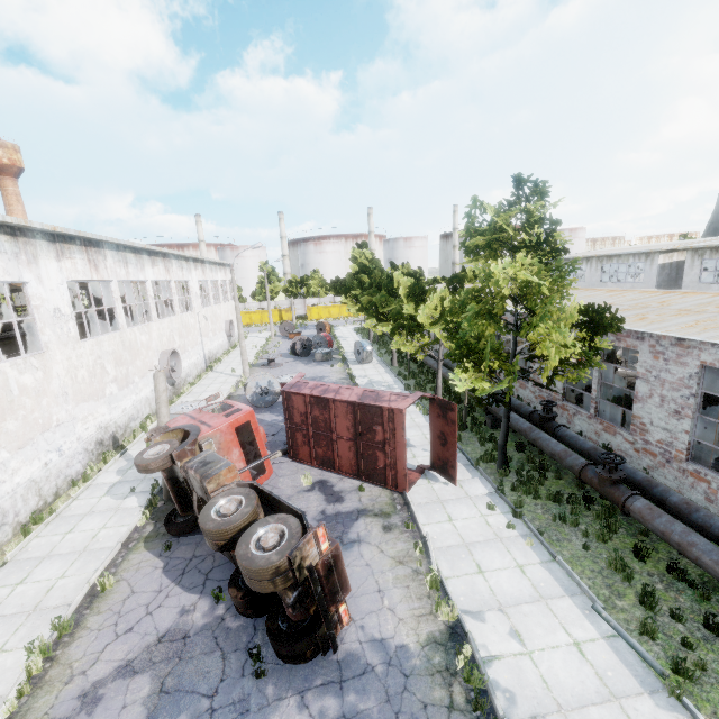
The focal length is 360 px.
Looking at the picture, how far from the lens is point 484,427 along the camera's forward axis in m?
17.2

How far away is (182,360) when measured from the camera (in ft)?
89.0

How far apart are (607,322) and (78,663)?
1554 centimetres

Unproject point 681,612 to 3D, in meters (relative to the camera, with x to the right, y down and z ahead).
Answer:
(6.87, 5.41, 7.67)

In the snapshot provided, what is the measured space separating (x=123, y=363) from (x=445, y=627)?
1889 centimetres

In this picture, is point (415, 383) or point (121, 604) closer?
point (121, 604)

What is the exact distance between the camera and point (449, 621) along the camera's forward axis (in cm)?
780

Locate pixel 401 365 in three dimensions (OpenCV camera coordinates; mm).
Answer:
(3435, 504, 29312)

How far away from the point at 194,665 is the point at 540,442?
11933mm

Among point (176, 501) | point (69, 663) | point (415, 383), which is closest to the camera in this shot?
point (69, 663)

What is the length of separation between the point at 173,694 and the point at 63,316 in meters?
14.2

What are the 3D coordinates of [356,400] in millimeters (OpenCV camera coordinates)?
(-99, 1449, 12703)

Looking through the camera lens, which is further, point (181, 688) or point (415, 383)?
point (415, 383)

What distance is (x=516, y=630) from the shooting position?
7520mm

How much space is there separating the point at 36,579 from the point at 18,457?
4.32m

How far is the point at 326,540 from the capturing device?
702 cm

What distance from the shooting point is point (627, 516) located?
966 cm

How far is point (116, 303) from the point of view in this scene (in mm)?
18922

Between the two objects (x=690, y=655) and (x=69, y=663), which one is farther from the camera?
(x=69, y=663)

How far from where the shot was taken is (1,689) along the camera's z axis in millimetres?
7043

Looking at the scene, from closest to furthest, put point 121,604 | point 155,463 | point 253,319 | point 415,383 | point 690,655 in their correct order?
1. point 690,655
2. point 121,604
3. point 155,463
4. point 415,383
5. point 253,319

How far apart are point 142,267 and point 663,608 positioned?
26.8 metres

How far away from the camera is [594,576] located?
8.68 m
